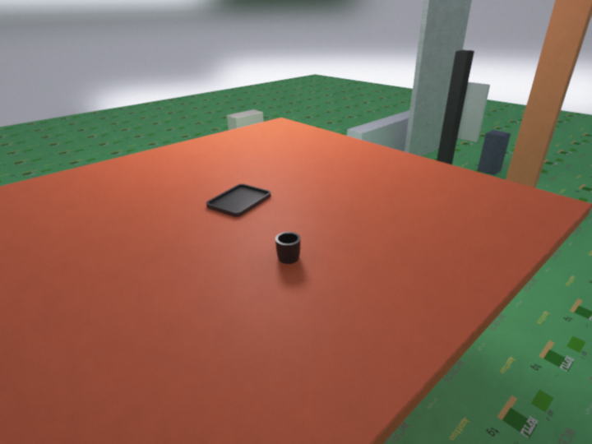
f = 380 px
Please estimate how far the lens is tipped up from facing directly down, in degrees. 60
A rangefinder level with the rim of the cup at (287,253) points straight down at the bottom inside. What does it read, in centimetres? 3.9
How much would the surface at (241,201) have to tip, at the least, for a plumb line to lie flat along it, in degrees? 90
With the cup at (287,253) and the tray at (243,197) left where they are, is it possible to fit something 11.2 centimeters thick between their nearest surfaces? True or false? True
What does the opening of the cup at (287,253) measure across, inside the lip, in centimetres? 3.6
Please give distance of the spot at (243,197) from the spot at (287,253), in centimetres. 29.3
